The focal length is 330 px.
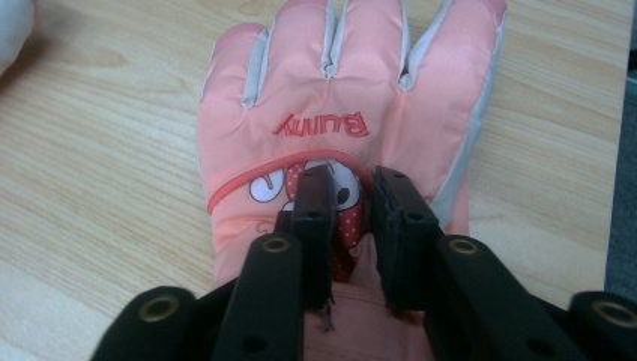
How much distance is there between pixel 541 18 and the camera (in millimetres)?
175

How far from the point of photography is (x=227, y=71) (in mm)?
102

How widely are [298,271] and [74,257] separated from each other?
0.106 meters

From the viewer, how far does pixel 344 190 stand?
94 mm

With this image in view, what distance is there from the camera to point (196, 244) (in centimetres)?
12.4

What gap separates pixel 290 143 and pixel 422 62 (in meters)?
0.048

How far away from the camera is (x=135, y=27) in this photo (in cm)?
16.3

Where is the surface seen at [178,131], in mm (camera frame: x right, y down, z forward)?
(-61, -21, 142)

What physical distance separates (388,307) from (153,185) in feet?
0.339

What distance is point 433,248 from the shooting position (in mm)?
72

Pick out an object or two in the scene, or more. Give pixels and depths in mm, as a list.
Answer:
- glove [352, 91]: 95 mm

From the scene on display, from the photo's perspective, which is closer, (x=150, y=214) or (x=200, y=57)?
(x=150, y=214)

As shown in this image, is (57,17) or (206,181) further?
(57,17)

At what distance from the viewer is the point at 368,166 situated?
9.8 cm

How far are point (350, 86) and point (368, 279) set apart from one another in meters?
0.055

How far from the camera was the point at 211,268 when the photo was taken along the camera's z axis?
12.1cm

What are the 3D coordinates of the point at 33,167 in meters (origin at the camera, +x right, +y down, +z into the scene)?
(-0.117, -0.005, 0.133)

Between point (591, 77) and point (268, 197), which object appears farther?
point (591, 77)
